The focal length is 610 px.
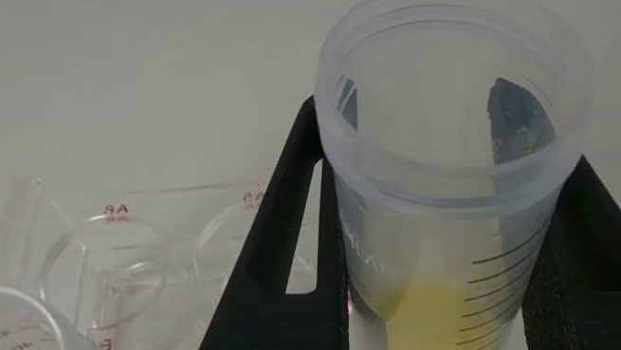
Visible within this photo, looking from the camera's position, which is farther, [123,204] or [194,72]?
[194,72]

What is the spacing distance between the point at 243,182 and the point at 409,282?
0.571ft

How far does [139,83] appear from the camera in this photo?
29.6cm

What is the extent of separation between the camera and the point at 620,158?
10.29 inches

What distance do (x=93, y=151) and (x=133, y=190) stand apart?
29mm

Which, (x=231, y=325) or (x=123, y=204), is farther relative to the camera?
(x=123, y=204)

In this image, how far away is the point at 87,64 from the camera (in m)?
0.304

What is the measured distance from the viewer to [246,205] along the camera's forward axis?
0.257 metres

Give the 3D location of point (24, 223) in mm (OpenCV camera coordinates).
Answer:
(-112, 18, 257)

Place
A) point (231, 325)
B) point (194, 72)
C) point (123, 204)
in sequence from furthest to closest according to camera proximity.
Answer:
point (194, 72) → point (123, 204) → point (231, 325)

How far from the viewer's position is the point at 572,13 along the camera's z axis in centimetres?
31.3

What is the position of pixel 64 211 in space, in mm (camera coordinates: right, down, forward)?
(-98, 14, 259)

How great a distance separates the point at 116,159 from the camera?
272 mm

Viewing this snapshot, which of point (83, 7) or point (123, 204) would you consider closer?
point (123, 204)

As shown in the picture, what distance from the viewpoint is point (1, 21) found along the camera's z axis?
0.323 m

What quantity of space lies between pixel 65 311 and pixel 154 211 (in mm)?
48

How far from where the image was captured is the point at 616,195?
0.822 feet

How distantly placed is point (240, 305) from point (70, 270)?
18.5cm

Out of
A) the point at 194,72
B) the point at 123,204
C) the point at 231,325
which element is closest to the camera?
the point at 231,325

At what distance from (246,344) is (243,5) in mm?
275

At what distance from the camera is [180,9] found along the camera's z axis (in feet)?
1.058

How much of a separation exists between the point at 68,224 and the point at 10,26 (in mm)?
128

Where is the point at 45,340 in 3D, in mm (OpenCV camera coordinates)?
(-91, 57, 229)
